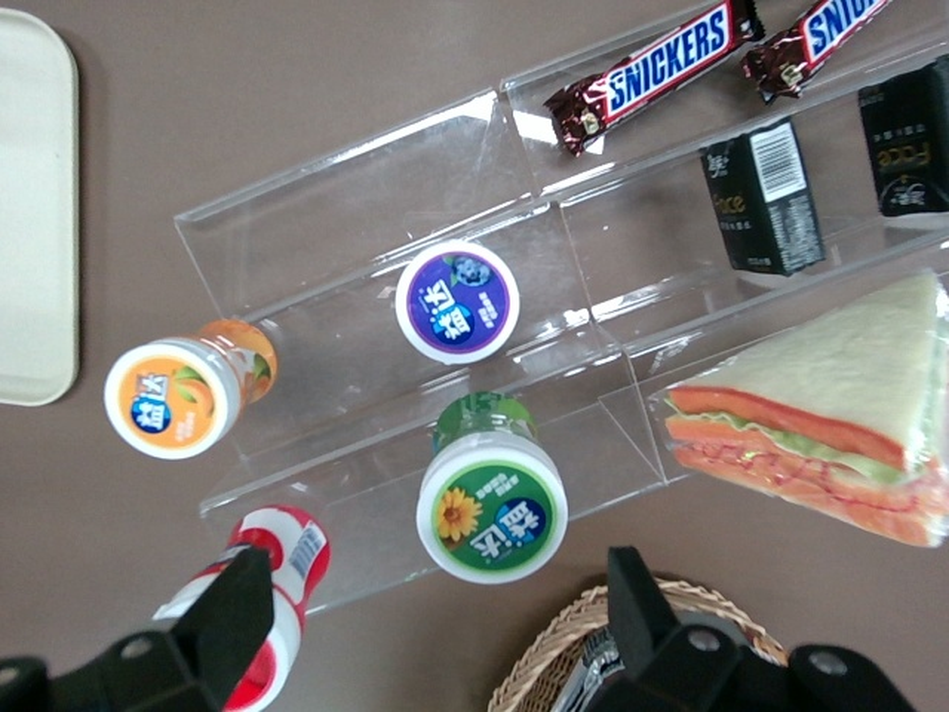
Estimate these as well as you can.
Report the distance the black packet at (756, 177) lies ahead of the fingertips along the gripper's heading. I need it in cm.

approx. 13.6 centimeters

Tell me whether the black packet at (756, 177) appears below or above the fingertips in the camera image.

above

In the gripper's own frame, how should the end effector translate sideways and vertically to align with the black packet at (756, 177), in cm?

14.2 centimeters to the right / 12.4 centimeters up

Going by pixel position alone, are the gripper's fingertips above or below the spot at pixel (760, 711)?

above

